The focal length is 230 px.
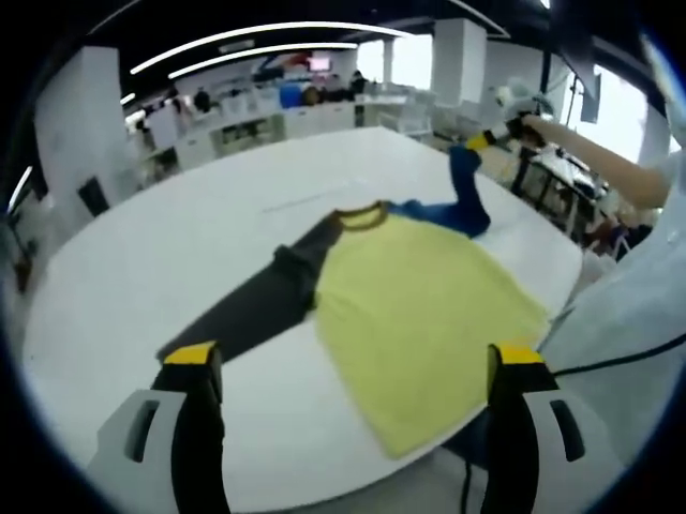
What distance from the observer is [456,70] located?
8.942ft

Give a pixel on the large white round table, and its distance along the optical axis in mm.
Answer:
(161, 257), 411 mm

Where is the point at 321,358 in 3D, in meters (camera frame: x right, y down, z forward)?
(-0.041, 0.143, 0.277)

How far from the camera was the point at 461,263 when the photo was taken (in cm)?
39.9

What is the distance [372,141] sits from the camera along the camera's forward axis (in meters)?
0.942

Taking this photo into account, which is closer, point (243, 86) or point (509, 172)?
point (509, 172)

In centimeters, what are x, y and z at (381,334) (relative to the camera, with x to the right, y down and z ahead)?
(4.0, 11.7, 30.2)

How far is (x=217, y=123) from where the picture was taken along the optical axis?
178.6 centimetres

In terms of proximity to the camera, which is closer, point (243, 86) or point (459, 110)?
point (459, 110)

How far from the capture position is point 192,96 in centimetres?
367.7

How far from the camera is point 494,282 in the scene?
36.4 cm

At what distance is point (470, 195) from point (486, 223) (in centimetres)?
8.3

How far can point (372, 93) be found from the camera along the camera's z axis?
3405mm

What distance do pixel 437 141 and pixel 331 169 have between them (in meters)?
3.487

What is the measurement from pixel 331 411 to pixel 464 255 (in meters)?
0.364

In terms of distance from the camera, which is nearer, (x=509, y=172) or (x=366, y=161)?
(x=366, y=161)

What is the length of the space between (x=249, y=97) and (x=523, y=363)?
261.9cm

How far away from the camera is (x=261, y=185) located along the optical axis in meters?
0.638
